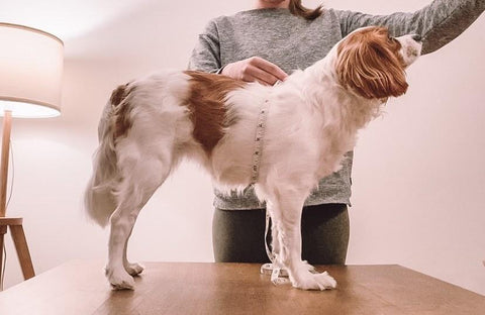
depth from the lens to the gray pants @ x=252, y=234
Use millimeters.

1928 millimeters

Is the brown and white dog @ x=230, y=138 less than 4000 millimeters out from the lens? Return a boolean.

True

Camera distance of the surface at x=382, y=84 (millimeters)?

1463 millimeters

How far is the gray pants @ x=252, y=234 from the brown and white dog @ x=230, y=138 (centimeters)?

49.8 centimeters

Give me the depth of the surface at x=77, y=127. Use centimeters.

259.8 centimeters

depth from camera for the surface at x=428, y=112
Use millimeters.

2439 millimeters

